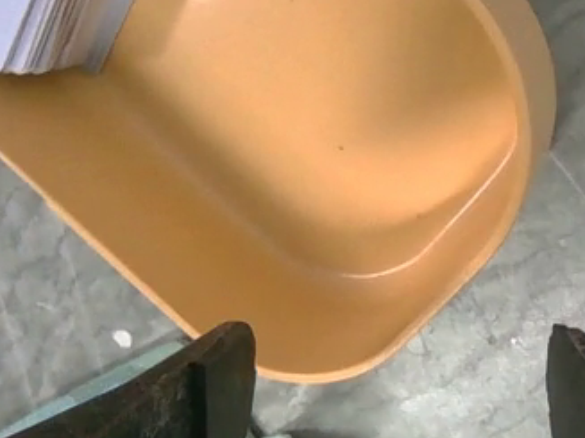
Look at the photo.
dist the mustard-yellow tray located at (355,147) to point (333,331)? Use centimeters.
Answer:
4.6 centimeters.
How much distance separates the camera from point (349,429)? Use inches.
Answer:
9.1 inches.
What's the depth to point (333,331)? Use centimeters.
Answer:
19.1 centimeters.
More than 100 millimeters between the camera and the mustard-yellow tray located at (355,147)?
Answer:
Yes.
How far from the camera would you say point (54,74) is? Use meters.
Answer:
0.215 meters.
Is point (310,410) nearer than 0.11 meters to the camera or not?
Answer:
No.
